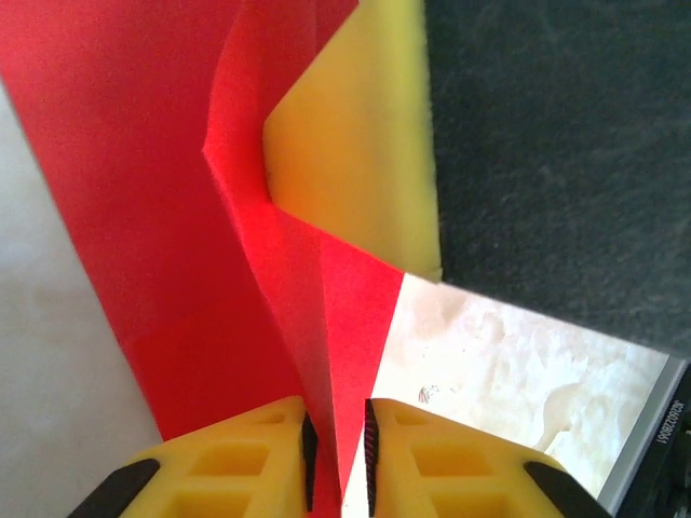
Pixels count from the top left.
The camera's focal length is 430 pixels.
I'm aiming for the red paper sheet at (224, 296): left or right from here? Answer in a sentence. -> In this image, the red paper sheet at (224, 296) sits on the gripper's left.
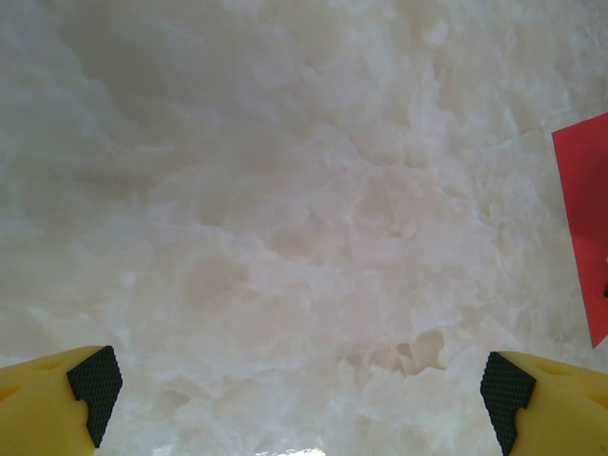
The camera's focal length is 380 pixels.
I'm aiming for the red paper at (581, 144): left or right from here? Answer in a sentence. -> In this image, the red paper at (581, 144) sits on the gripper's right.
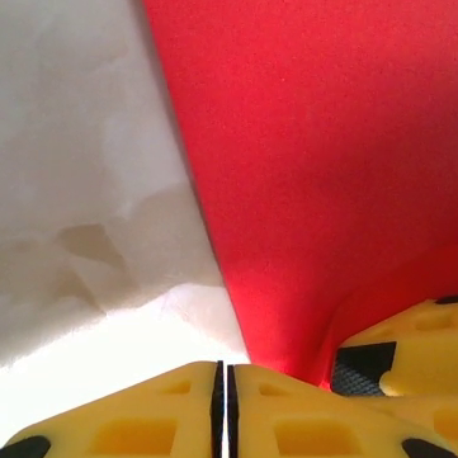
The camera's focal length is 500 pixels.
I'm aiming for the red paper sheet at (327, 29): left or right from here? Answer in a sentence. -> In this image, the red paper sheet at (327, 29) sits on the gripper's right.
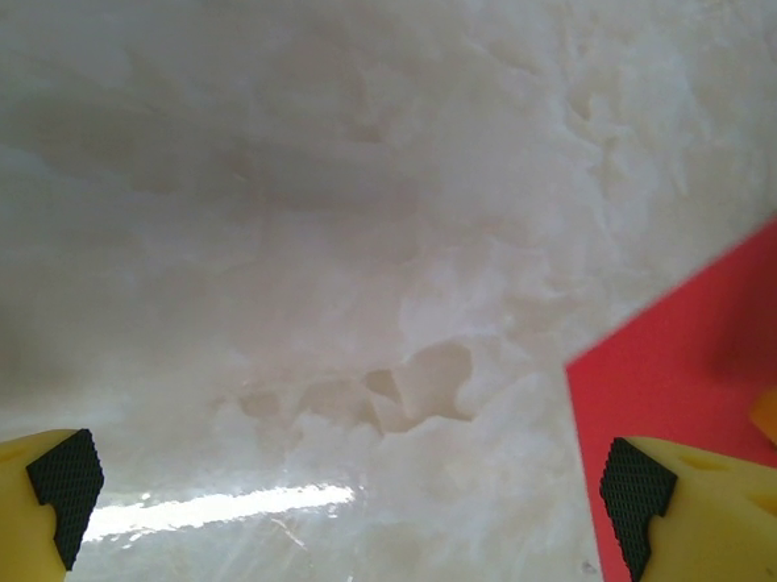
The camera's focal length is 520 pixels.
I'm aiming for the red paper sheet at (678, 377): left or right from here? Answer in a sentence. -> In this image, the red paper sheet at (678, 377) sits on the gripper's right.
